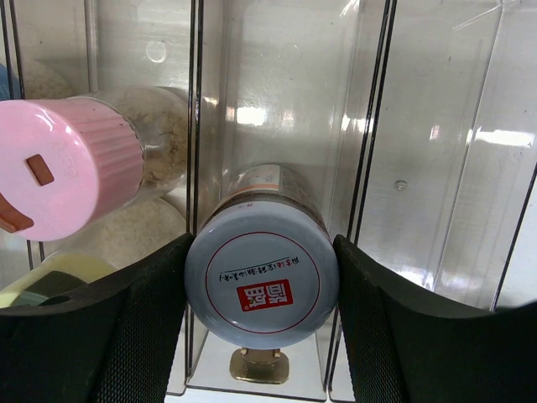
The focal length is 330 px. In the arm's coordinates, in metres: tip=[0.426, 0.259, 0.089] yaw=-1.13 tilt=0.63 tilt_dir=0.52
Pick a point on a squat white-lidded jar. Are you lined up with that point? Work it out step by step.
Squat white-lidded jar: pixel (262, 281)
Where the gripper would land, going straight down: (262, 241)
Error right in the picture ≈ 0.002 m
Error up in the picture ≈ -0.004 m
Picture right, in the arm's axes = (cos(yaw), sin(yaw)) = (cos(-1.13), sin(-1.13)) = (0.427, -0.904)
Picture up, in the arm's axes = (-sin(yaw), cos(yaw)) = (0.904, 0.427)
Move = error right × picture right + error up × picture up = 0.002 × (0.427, -0.904) + (-0.004) × (0.904, 0.427) = (-0.003, -0.004) m
Goal = tip + move = (0.426, 0.259) + (-0.003, -0.004) = (0.423, 0.255) m
Distance to move = √((-0.003)² + (-0.004)²) = 0.005 m
Lined up (within 0.02 m)? 0.005 < 0.02, so yes
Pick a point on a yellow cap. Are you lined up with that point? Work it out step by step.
Yellow cap: pixel (33, 286)
Where the gripper would land, going straight down: (262, 241)
Error right in the picture ≈ -0.083 m
Error up in the picture ≈ -0.006 m
Picture right, in the arm's axes = (cos(yaw), sin(yaw)) = (cos(-1.13), sin(-1.13)) = (0.427, -0.904)
Picture up, in the arm's axes = (-sin(yaw), cos(yaw)) = (0.904, 0.427)
Move = error right × picture right + error up × picture up = -0.083 × (0.427, -0.904) + (-0.006) × (0.904, 0.427) = (-0.041, 0.072) m
Goal = tip + move = (0.426, 0.259) + (-0.041, 0.072) = (0.385, 0.331) m
Distance to move = √((-0.041)² + 0.072²) = 0.083 m
Lined up (within 0.02 m)? 0.083 ≥ 0.02, so no
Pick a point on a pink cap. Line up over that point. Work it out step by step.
Pink cap: pixel (63, 168)
Where the gripper would land, going straight down: (262, 241)
Error right in the picture ≈ -0.059 m
Error up in the picture ≈ 0.039 m
Picture right, in the arm's axes = (cos(yaw), sin(yaw)) = (cos(-1.13), sin(-1.13)) = (0.427, -0.904)
Picture up, in the arm's axes = (-sin(yaw), cos(yaw)) = (0.904, 0.427)
Move = error right × picture right + error up × picture up = -0.059 × (0.427, -0.904) + 0.039 × (0.904, 0.427) = (0.010, 0.070) m
Goal = tip + move = (0.426, 0.259) + (0.010, 0.070) = (0.436, 0.329) m
Distance to move = √(0.010² + 0.070²) = 0.071 m
Lined up to begin with (within 0.02 m)? 0.071 ≥ 0.02, so no
